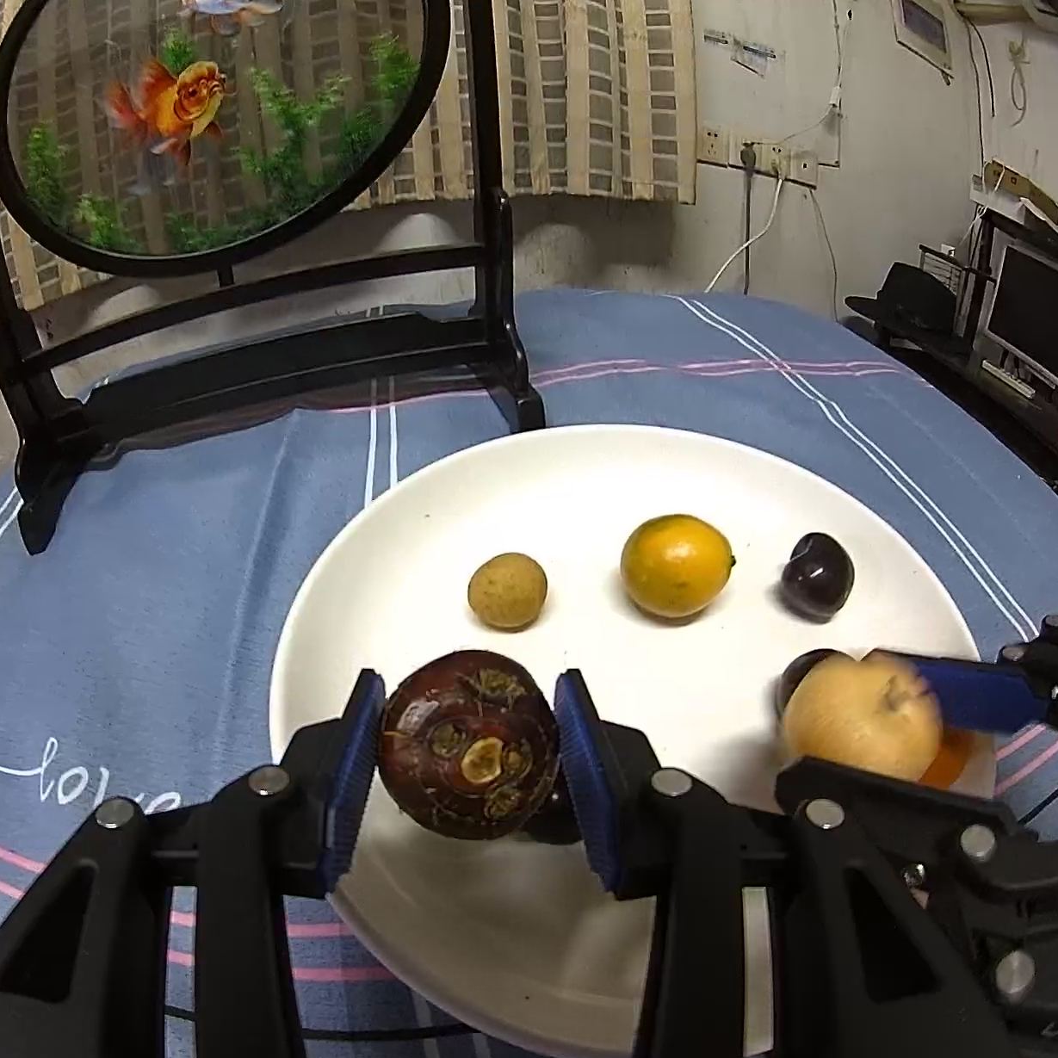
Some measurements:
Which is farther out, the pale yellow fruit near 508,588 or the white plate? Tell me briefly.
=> Probably the pale yellow fruit.
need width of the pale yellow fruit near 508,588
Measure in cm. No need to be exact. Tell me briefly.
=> My estimate is 3 centimetres.
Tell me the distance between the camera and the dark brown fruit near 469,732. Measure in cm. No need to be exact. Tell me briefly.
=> About 11 centimetres from the camera.
